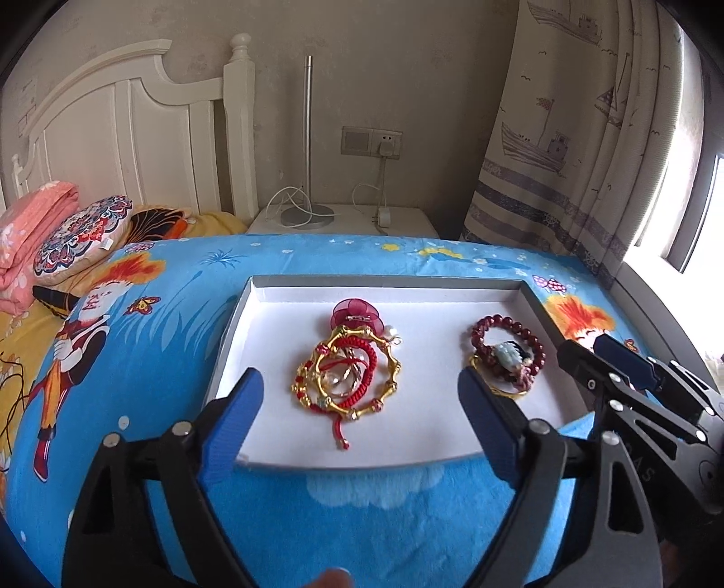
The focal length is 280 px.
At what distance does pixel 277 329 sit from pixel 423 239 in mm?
246

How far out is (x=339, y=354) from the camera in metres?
0.19

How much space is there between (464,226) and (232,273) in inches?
22.52

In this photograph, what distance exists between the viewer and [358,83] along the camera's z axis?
619 millimetres

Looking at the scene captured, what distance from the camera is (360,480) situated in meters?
0.15

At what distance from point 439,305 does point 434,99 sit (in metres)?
0.71

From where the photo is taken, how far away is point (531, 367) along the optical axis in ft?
0.65

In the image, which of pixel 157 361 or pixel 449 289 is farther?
pixel 449 289

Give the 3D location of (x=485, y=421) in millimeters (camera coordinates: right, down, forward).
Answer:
(42, 41, 80)

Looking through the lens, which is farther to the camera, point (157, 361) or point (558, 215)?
point (558, 215)

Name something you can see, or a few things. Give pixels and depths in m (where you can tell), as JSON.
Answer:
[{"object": "bed", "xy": [149, 343], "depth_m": 0.209}, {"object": "shallow white tray", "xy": [407, 282], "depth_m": 0.268}, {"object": "patterned cushion", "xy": [81, 235]}]

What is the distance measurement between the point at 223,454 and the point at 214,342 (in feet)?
0.59

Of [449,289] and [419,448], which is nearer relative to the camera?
[419,448]

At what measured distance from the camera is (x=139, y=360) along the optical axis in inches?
7.62

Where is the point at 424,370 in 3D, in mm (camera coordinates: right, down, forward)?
(52, 59, 217)

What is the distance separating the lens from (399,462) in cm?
15.8

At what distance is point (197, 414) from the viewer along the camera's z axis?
16.9 cm

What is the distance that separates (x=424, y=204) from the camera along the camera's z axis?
868 mm
